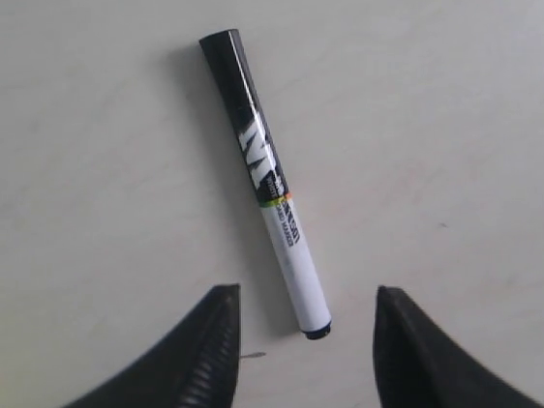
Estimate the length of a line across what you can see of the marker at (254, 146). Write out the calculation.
Physical size ~ 14.3 cm
Edges: (217, 33), (319, 338)
Size in the image = sqrt((319 - 217)**2 + (338 - 33)**2) = 322 px
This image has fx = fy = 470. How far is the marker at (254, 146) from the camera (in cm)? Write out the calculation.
Distance = focal length * physical size / size in the image = 470 * 14.3 / 322 = 20.9 cm
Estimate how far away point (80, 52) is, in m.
0.196
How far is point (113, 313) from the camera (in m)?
0.217
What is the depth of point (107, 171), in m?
0.206
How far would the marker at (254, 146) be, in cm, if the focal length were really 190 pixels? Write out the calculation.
Distance = focal length * physical size / size in the image = 190 * 14.3 / 322 = 8.4 cm
